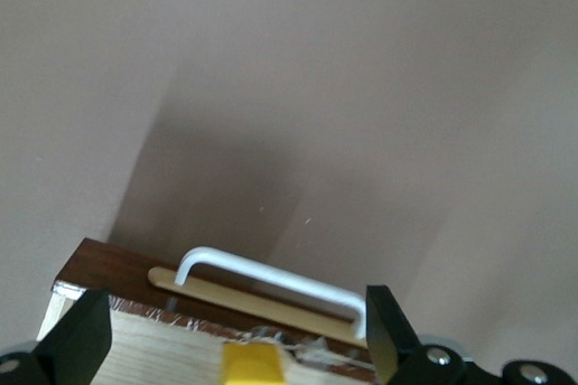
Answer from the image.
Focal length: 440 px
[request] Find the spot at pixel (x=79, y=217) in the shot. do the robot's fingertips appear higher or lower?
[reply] Lower
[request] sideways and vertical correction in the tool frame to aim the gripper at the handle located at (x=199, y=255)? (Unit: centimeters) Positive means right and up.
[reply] (-4.0, -5.1)
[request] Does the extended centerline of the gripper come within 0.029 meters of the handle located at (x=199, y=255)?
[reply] No
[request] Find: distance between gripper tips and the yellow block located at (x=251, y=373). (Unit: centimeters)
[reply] 21.8
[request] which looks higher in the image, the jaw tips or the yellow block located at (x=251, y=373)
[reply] The jaw tips
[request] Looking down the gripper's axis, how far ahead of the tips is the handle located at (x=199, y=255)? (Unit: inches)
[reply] 6.5
